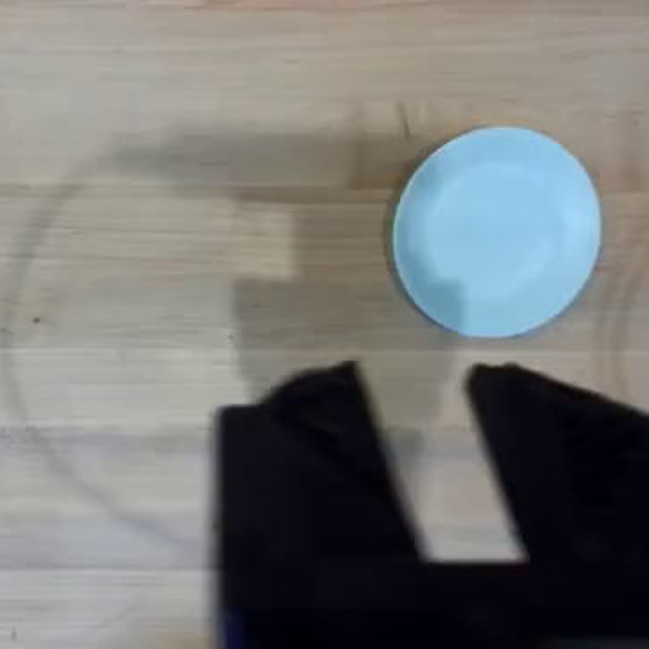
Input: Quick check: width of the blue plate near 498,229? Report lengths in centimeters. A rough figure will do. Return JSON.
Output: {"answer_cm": 12}
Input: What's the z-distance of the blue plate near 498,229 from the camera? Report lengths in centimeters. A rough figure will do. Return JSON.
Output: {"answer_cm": 36}
